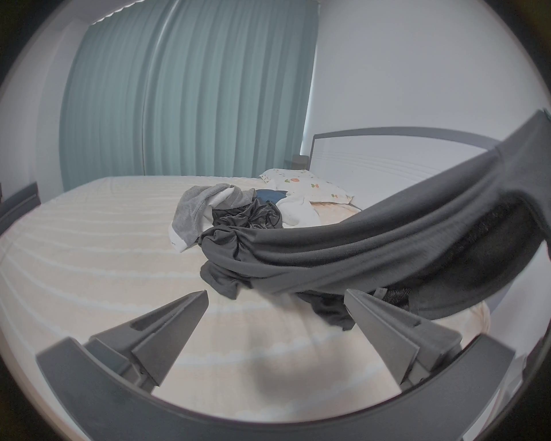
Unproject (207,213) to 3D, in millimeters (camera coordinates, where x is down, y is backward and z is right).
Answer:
(-18, -359, -170)

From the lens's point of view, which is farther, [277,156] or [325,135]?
[277,156]

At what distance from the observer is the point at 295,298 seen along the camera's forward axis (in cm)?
24.5

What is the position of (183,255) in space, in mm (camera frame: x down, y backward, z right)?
(79, -296, -203)

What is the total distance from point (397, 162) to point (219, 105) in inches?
60.38

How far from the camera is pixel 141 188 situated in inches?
26.80

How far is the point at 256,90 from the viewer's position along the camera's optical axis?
1.187 meters

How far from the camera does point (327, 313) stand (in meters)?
0.207

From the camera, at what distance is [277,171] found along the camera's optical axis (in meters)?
1.074

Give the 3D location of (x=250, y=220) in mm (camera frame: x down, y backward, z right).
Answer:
(0, -436, -72)

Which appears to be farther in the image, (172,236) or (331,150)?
(331,150)

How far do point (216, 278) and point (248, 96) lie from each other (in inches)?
64.81

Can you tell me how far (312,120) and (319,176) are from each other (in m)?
0.662

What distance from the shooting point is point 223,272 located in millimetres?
248

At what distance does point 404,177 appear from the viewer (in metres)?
0.464

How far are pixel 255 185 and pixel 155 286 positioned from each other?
85.4 centimetres

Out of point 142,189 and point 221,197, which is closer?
point 221,197

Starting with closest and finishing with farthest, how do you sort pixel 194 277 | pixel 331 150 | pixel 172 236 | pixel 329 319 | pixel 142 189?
1. pixel 329 319
2. pixel 194 277
3. pixel 172 236
4. pixel 142 189
5. pixel 331 150

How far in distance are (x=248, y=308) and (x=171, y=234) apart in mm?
269

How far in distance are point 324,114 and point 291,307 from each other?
1383mm

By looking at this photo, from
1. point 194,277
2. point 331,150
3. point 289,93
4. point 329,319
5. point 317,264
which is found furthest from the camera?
point 289,93

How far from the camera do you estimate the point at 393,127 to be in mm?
483

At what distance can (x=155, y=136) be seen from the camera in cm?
114.1
